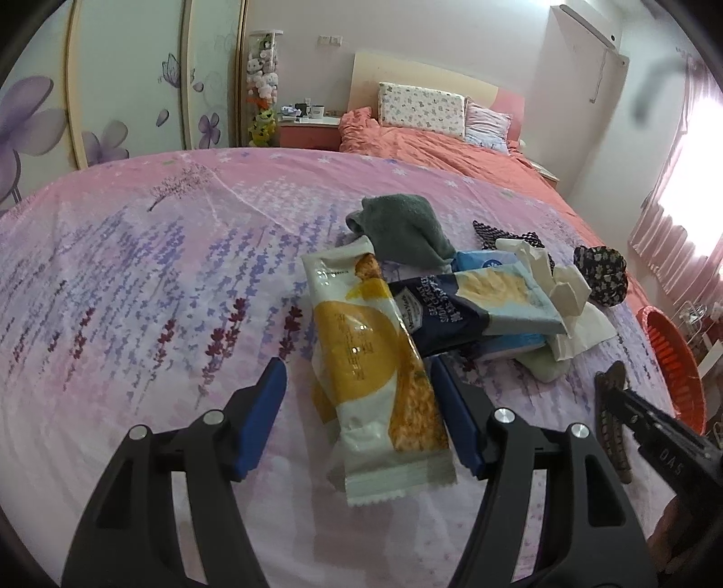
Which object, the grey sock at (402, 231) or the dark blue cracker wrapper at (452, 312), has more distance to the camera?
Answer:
grey sock
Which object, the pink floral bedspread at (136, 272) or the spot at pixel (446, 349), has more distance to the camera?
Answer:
pink floral bedspread at (136, 272)
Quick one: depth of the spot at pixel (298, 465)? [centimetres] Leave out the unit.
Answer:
11.3
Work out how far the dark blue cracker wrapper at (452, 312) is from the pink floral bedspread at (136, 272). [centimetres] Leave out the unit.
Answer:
23.9
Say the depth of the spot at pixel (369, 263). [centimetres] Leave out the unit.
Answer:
15.4
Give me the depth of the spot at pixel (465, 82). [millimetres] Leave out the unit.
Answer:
1642
